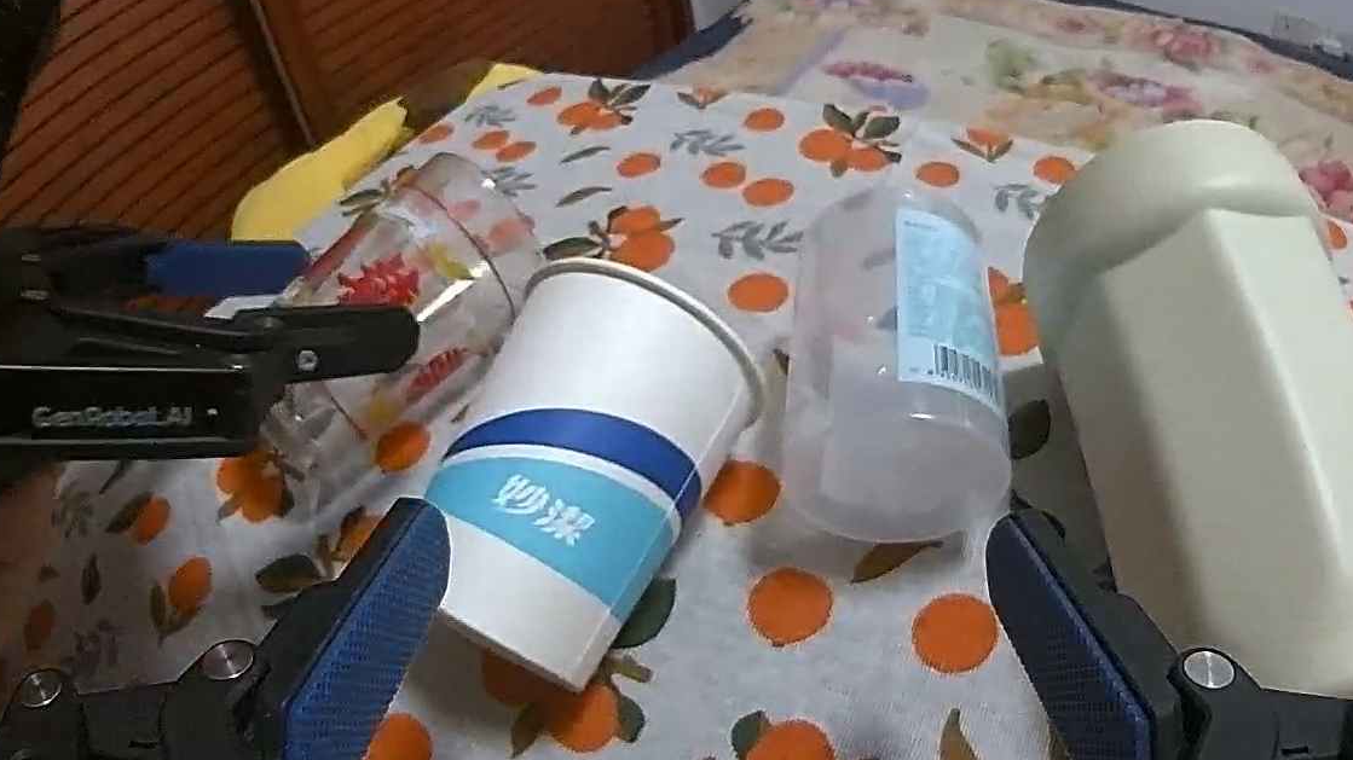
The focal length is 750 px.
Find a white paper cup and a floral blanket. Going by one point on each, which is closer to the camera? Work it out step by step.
White paper cup: at (613, 406), depth ≈ 15.4 cm
Floral blanket: at (1056, 57), depth ≈ 96.7 cm
Comparison: 15.4 < 96.7
Closer: white paper cup
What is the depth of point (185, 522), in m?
0.206
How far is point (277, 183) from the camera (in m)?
0.514
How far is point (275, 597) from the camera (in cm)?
18.4
